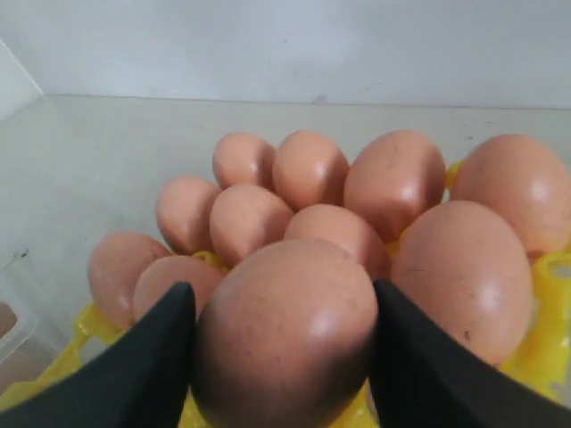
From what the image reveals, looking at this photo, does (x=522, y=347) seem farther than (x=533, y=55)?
No

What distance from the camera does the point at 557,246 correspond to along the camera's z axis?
14.5 centimetres

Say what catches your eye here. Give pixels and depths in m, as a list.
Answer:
- gripped egg [284, 335]: 0.089 m

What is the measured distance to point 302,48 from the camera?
0.387 m

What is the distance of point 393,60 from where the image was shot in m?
0.334

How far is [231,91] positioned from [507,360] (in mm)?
431

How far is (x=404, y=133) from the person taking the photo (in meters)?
0.197

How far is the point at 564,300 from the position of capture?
0.447ft

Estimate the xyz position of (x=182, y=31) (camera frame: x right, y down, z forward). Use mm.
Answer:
(-112, -181, 487)

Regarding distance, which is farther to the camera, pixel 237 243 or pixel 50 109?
pixel 50 109

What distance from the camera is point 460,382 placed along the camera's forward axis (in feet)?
0.240

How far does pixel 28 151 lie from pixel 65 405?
74.4cm

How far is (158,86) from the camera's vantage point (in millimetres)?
614

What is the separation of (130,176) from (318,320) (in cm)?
41.5

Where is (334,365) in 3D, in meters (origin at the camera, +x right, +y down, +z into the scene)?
(0.010, 0.034, 0.090)

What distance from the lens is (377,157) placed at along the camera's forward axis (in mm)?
193

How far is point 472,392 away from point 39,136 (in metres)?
0.817

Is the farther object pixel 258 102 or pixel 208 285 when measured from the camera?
pixel 258 102
